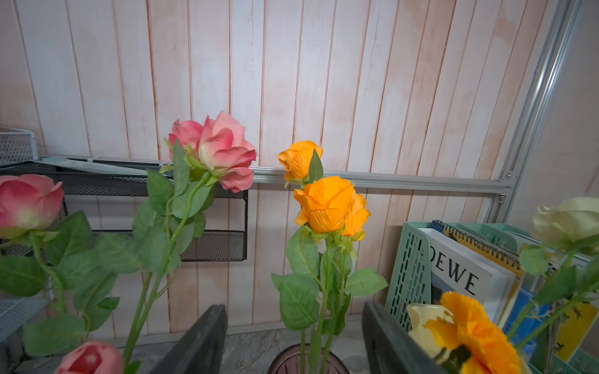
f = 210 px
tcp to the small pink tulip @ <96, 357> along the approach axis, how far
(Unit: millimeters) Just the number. 16
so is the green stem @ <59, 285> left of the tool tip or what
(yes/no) yes
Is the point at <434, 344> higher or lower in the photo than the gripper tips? lower
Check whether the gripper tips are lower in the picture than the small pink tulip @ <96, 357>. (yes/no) no
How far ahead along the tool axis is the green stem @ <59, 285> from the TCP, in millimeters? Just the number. 95
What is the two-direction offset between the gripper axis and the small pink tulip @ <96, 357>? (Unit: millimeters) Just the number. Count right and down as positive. [-133, 69]
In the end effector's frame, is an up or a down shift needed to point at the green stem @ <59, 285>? down
